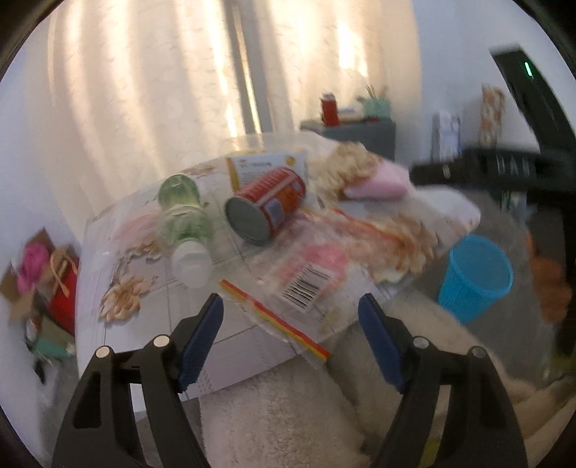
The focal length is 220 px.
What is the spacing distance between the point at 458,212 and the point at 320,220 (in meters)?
0.212

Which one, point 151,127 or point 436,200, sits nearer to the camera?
point 436,200

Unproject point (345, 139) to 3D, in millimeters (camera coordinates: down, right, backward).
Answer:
(-543, 296, -1053)

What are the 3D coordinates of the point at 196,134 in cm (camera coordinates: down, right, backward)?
(-54.3, -46.5, -95.2)

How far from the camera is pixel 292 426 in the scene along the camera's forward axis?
0.397 feet

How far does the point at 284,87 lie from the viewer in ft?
3.076

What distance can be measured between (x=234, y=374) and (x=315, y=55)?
1.459 meters

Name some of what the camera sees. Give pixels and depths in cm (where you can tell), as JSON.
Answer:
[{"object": "clear zip-seal plastic bag", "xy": [291, 288]}, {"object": "can", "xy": [266, 207], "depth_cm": 22.3}]

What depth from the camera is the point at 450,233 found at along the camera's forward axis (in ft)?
0.730

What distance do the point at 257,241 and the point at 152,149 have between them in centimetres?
105.4

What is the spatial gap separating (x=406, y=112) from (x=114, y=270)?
1.591 meters

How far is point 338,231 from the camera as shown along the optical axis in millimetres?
239

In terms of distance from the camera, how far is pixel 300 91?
1.054m

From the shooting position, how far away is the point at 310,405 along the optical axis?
0.455 feet

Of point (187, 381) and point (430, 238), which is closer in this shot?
point (187, 381)

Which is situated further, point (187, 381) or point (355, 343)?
point (355, 343)

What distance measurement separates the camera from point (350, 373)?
16.5cm

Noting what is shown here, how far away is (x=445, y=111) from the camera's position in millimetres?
925
